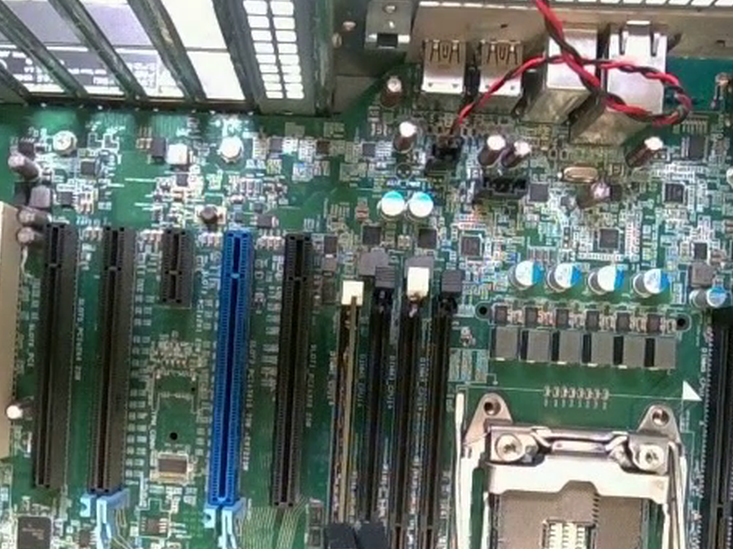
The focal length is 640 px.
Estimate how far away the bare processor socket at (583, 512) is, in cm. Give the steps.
Real size ≈ 6.1 cm
Edge pixels: (483, 507), (675, 518)
Size in pixels = √((675 − 483)² + (518 − 507)²) = 192 px
Depth = focal length × real size ÷ size in pixels = 640 × 6.1 ÷ 192 = 20.3 cm
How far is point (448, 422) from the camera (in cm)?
21.3
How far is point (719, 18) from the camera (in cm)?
17.6
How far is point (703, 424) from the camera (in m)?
0.210
